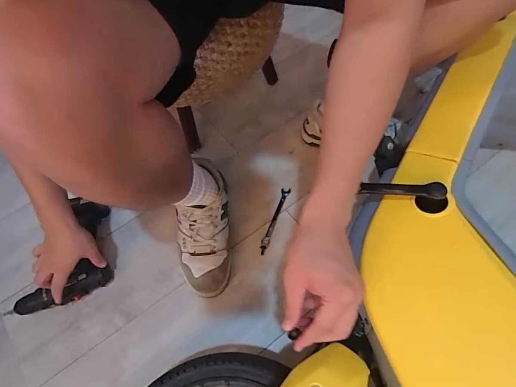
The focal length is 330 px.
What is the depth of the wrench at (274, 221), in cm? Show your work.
Edge pixels: (288, 189), (261, 254)
Actual span parallel to the image plane: about 16.0 cm
Apparent span = sqrt((288 - 261)^2 + (254 - 189)^2) = 70 px
Distance = focal length * actual span / apparent span = 330 * 16.0 / 70 = 75.4 cm
